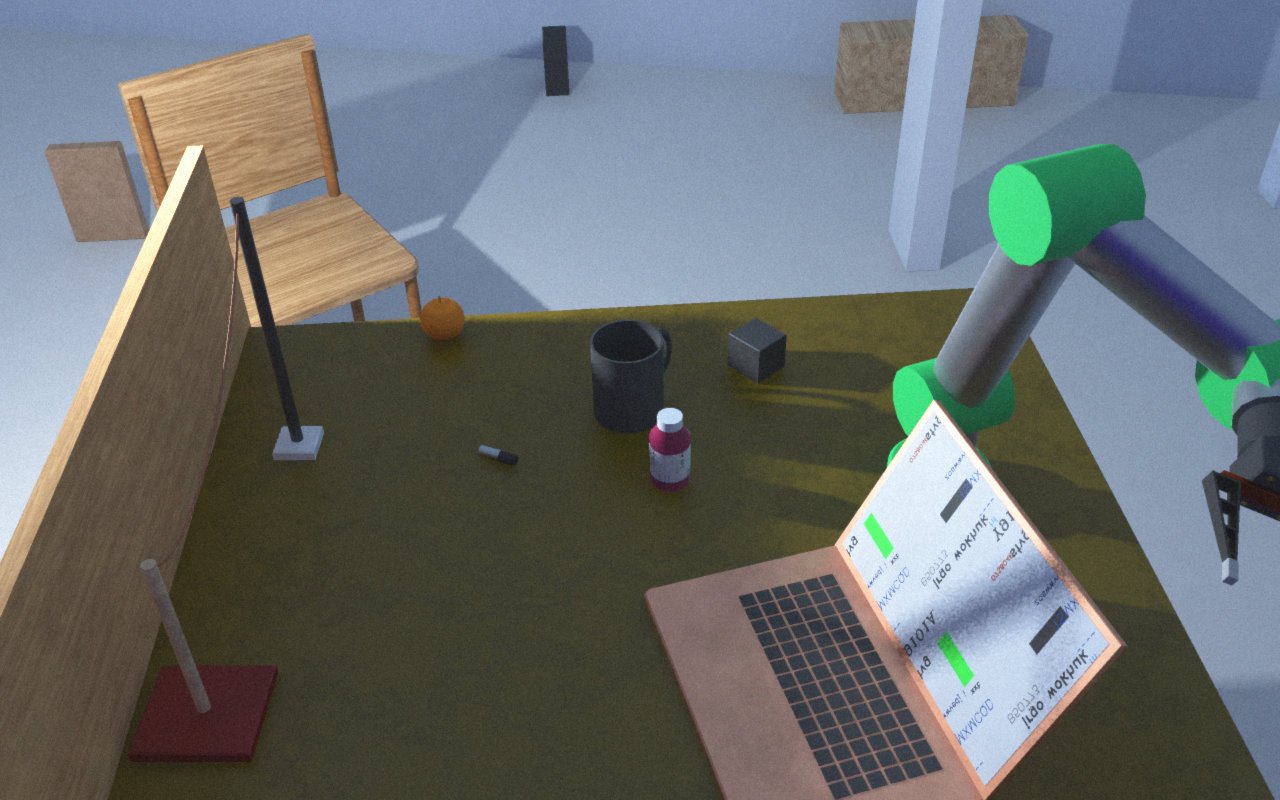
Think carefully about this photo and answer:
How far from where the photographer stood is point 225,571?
141.3 cm

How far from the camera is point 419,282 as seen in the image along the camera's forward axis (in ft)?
11.41

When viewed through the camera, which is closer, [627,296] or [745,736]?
[745,736]

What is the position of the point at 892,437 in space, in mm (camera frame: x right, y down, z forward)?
(320, 48, 1573)

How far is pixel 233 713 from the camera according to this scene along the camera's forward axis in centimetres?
124.3

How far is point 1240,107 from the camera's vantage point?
4218 millimetres

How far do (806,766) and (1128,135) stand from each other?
11.335ft

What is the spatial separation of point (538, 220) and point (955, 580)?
266.2cm

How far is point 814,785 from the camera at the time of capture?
3.841 ft

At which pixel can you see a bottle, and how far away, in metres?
(670, 451), 1.461 metres

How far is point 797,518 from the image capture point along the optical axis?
146.3cm

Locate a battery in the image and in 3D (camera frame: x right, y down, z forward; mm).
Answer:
(498, 455), at (-176, 69, 1540)

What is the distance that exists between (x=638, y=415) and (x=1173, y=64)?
3.44m

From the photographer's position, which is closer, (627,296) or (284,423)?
(284,423)

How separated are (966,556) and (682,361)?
58.0cm

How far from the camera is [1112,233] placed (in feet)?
3.65

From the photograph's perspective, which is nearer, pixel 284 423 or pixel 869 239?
pixel 284 423

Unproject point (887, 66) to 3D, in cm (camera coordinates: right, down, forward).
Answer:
(82.5, -111.1, 413.0)

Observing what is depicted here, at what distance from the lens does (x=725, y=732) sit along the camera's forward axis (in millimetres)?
1219
